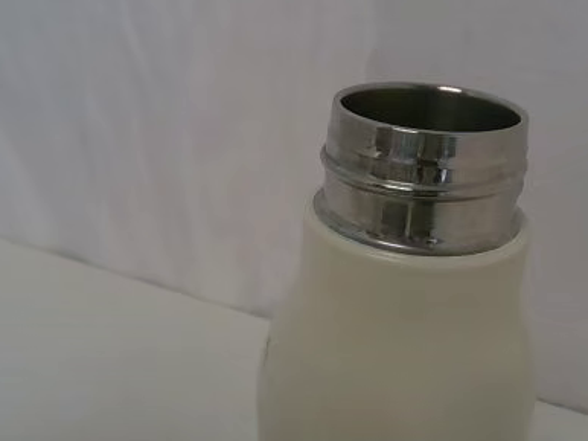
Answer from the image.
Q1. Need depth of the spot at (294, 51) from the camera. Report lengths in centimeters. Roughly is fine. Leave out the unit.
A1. 35

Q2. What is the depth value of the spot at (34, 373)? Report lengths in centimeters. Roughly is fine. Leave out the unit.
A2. 39

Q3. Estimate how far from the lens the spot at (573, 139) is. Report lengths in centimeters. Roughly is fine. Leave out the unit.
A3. 29

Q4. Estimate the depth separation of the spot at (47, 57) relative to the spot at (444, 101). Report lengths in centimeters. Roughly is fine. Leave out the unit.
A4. 30

